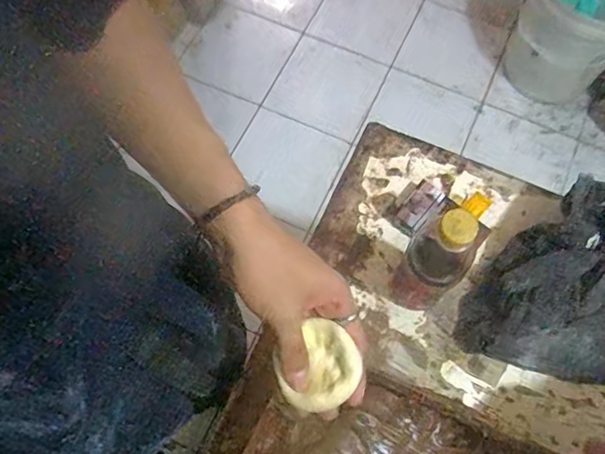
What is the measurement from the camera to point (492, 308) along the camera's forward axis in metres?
0.528

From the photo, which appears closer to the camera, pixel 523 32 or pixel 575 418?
pixel 575 418

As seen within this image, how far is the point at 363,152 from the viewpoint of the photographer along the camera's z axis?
62.8 centimetres

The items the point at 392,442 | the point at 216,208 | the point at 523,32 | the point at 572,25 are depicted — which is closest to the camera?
the point at 216,208

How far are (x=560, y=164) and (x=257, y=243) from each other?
1.495 metres

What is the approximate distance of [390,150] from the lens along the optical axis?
0.630 meters

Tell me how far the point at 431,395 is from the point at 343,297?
0.167 meters

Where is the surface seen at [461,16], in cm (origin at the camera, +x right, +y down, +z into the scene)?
(58.2, -76.6, 184.2)

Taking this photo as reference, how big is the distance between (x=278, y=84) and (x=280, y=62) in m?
0.098

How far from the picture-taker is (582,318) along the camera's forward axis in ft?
1.691

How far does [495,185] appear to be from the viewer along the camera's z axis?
1.984ft

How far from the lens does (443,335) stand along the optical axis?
0.545 metres

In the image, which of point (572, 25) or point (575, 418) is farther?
point (572, 25)

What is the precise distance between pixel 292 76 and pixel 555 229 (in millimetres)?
1318

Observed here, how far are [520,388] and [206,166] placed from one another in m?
0.394

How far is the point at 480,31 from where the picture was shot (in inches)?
71.89

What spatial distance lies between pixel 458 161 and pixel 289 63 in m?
1.220

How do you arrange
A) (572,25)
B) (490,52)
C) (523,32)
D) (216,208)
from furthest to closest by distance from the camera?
1. (490,52)
2. (523,32)
3. (572,25)
4. (216,208)

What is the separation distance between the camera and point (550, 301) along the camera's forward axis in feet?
1.706

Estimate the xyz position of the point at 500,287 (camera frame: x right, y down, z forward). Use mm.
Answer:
(208, 63, 533)

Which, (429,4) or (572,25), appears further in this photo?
(429,4)

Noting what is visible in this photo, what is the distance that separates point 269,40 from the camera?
1.791 m

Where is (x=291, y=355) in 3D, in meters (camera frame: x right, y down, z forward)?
(-0.007, 0.093, 0.380)
